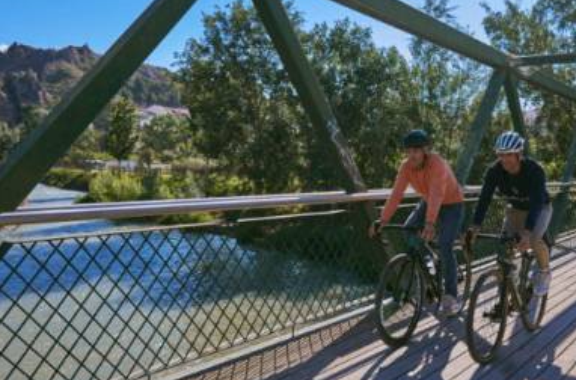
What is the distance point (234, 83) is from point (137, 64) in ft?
63.6

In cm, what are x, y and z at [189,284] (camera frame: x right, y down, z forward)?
(-82, 84, 506)

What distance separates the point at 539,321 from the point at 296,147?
57.8ft

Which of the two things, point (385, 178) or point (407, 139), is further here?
point (385, 178)

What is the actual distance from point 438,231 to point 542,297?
1046mm

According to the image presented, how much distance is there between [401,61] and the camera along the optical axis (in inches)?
917

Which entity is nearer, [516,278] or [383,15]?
[516,278]

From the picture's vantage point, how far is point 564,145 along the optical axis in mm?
25178

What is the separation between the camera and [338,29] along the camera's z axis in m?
22.4

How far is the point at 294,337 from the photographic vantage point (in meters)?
4.15

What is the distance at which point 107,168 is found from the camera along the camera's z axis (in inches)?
1840

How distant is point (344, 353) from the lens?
3.99m

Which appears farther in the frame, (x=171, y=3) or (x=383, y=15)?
(x=383, y=15)

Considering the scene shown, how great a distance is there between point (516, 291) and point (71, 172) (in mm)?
46369

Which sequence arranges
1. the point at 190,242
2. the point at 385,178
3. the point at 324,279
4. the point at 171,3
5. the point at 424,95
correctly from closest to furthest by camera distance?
the point at 171,3, the point at 190,242, the point at 324,279, the point at 385,178, the point at 424,95

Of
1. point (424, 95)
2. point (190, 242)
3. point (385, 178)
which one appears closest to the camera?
point (190, 242)

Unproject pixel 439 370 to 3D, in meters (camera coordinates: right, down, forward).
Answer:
(1.05, 1.25, 3.54)

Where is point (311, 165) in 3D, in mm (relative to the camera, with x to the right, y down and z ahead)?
(1057, -974, 21195)

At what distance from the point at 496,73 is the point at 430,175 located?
3748 mm

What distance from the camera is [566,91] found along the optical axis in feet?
27.6

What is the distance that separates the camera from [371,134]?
2140cm

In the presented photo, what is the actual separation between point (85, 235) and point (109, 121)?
77161mm

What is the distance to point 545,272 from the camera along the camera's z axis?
13.1 ft
